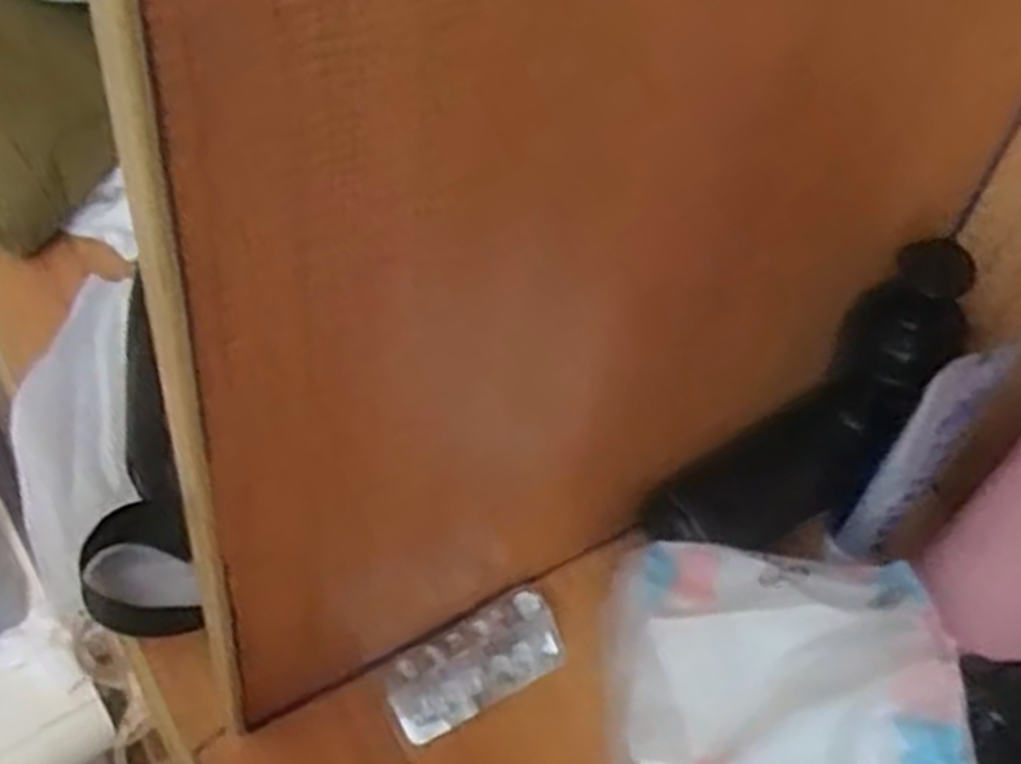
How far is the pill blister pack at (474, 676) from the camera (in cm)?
51.6
